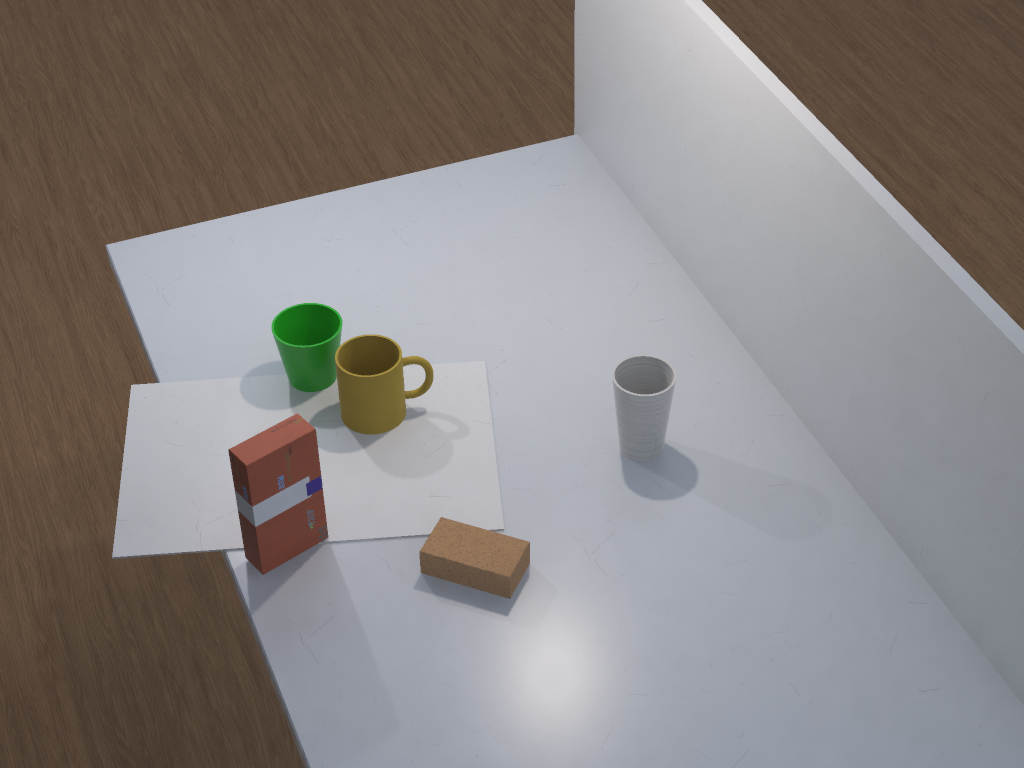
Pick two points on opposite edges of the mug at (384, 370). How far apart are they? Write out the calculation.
Actual size ≈ 11.5 cm
Edge pixels: (381, 335), (390, 429)
Apparent size = √((390 - 381)² + (429 - 335)²) = 94 px
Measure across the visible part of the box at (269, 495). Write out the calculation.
Actual size ≈ 9.8 cm
Edge pixels: (236, 501), (322, 487)
Apparent size = √((322 - 236)² + (501 - 487)²) = 87 px
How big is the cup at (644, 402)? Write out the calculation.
Actual size ≈ 12.6 cm
Edge pixels: (644, 355), (644, 461)
Apparent size = 461 - 355 = 106 px
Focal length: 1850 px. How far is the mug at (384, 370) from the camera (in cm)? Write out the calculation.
Distance from the camera = focal length · actual size / apparent size = 1850 · 11.5 / 94 = 226.3 cm
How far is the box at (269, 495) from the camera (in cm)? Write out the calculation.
Distance from the camera = focal length · actual size / apparent size = 1850 · 9.8 / 87 = 208.4 cm
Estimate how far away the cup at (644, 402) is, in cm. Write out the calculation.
Distance from the camera = focal length · actual size / apparent size = 1850 · 12.6 / 106 = 219.9 cm
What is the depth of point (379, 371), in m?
2.284
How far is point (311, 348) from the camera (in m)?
2.250
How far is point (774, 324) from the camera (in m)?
2.259
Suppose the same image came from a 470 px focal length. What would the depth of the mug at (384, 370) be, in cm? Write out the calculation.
Distance from the camera = focal length · actual size / apparent size = 470 · 11.5 / 94 = 57.5 cm
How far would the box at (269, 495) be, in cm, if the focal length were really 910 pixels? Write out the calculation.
Distance from the camera = focal length · actual size / apparent size = 910 · 9.8 / 87 = 102.5 cm
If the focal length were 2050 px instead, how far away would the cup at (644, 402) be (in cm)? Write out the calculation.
Distance from the camera = focal length · actual size / apparent size = 2050 · 12.6 / 106 = 243.7 cm
